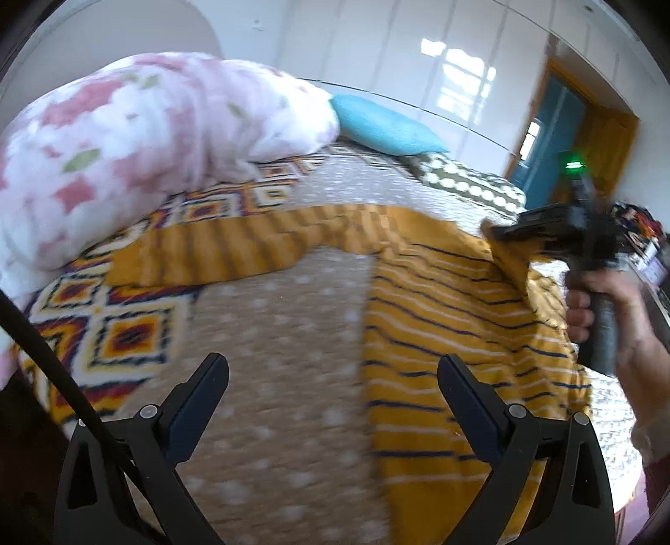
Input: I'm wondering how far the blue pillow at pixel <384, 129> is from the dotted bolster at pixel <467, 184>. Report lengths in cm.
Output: 30.9 cm
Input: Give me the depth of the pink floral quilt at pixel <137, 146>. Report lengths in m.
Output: 0.234 m
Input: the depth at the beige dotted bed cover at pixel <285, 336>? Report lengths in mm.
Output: 231 mm
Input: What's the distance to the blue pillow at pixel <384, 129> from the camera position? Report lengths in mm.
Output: 706 mm
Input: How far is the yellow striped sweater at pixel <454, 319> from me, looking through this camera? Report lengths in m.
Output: 0.289 m
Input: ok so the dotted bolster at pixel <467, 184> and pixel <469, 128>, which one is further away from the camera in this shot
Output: pixel <469, 128>
